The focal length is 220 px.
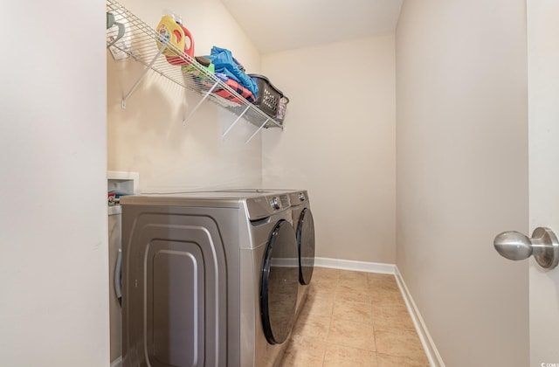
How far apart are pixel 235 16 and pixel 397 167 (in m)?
2.33

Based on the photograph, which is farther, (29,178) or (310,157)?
(310,157)

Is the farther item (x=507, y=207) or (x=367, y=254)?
(x=367, y=254)

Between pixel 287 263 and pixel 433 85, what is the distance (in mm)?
1317

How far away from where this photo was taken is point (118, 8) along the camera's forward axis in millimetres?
994

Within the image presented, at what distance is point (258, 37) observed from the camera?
8.73 ft

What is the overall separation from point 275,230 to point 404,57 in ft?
6.67

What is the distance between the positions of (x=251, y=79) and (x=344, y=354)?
2.12m

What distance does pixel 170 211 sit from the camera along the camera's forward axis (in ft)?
3.16

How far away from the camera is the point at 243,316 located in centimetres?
85

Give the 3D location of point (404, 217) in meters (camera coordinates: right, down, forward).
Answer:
(1.16, 0.31, 2.06)

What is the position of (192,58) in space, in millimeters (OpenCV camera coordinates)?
(-497, -717, 1274)

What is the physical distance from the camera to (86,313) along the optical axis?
21.4 inches

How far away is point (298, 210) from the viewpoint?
5.46 ft

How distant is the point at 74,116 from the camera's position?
519mm

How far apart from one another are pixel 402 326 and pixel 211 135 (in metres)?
2.11

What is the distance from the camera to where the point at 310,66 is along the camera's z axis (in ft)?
9.29

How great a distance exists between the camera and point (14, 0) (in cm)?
42

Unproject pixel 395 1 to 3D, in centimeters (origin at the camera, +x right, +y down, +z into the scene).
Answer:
(108, -170, 207)

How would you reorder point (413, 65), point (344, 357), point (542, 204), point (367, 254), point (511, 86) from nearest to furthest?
point (542, 204)
point (511, 86)
point (344, 357)
point (413, 65)
point (367, 254)

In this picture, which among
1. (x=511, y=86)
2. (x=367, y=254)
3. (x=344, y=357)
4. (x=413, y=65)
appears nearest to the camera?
(x=511, y=86)

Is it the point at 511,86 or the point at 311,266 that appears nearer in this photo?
the point at 511,86

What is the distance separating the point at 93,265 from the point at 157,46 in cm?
119
